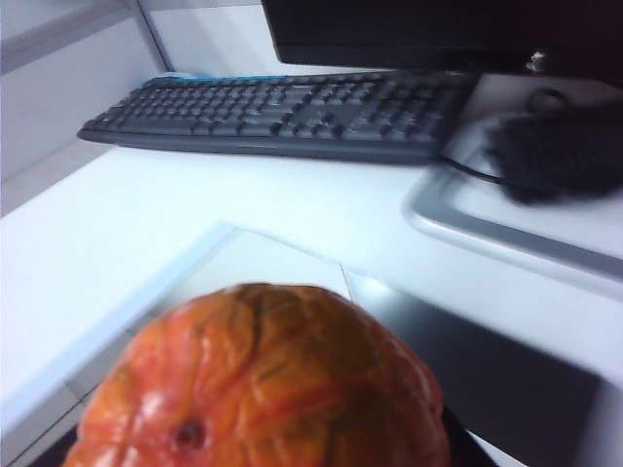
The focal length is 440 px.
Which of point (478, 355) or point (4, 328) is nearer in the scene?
point (478, 355)

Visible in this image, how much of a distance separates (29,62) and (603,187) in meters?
0.688

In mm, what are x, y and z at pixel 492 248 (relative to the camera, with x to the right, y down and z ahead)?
(98, 9, 250)

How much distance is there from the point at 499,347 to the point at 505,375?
0.014m

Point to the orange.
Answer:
(258, 389)

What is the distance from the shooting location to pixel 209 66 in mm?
702

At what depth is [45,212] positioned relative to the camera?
0.423m

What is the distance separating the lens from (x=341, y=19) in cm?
28.7

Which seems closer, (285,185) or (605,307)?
(605,307)

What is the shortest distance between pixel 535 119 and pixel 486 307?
13.4 centimetres

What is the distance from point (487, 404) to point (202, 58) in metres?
0.669

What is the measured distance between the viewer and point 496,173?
28.0cm

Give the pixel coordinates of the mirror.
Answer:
[506, 380]

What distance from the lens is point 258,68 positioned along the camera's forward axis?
2.077 feet

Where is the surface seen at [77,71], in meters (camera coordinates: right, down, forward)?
(-0.354, -0.238, 0.658)

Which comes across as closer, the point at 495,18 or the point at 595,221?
the point at 495,18

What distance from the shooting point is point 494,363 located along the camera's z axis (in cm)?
19.7

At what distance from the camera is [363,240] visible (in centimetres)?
28.4

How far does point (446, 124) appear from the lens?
12.78 inches
